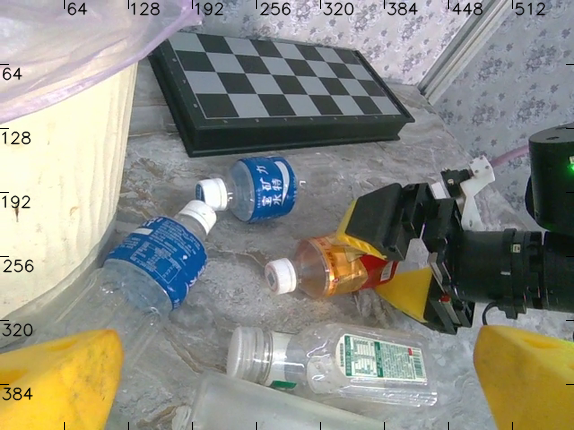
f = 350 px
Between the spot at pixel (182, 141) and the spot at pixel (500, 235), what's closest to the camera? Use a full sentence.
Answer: Measured from the camera, the closer of the spot at pixel (182, 141) and the spot at pixel (500, 235) is the spot at pixel (500, 235).
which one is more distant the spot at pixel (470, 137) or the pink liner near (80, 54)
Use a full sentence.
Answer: Between the pink liner near (80, 54) and the spot at pixel (470, 137), the one that lies farther from the camera is the spot at pixel (470, 137).
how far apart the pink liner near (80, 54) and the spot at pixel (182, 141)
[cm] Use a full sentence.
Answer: The segment joining the pink liner near (80, 54) and the spot at pixel (182, 141) has a length of 31.0 cm.
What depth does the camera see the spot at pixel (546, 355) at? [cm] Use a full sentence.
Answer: The spot at pixel (546, 355) appears at a camera distance of 7.1 cm.
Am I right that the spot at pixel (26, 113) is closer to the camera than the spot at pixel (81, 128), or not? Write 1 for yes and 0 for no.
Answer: 1
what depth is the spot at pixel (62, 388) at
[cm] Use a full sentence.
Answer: The spot at pixel (62, 388) appears at a camera distance of 7.2 cm.
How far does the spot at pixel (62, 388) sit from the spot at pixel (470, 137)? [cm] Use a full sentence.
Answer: From the spot at pixel (470, 137) to the spot at pixel (62, 388) it is 80.7 cm.
